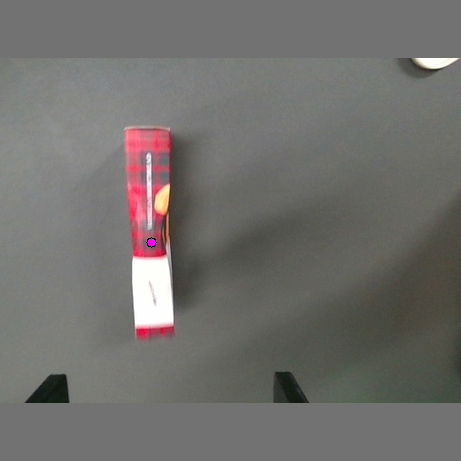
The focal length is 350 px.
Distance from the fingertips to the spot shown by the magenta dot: nineteen centimetres.
